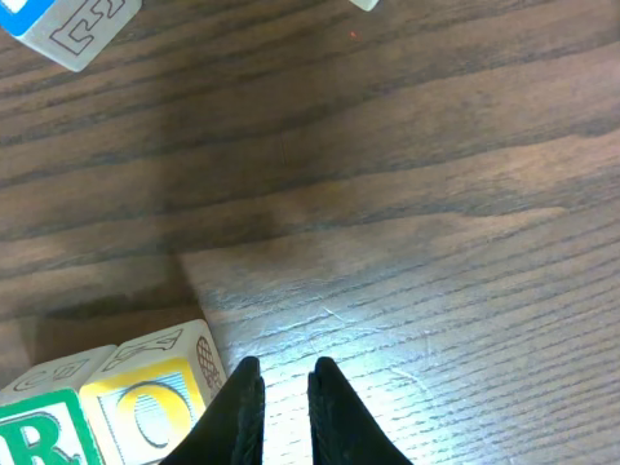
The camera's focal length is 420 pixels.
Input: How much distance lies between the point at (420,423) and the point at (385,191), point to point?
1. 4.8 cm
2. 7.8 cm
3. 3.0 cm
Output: 2.
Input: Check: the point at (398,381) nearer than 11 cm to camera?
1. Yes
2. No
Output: 2.
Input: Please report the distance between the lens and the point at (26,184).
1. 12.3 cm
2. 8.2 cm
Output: 1.
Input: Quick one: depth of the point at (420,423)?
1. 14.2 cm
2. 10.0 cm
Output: 1.
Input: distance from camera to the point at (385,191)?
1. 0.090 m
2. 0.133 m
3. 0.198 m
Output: 2.
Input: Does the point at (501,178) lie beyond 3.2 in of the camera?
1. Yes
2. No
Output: 1.
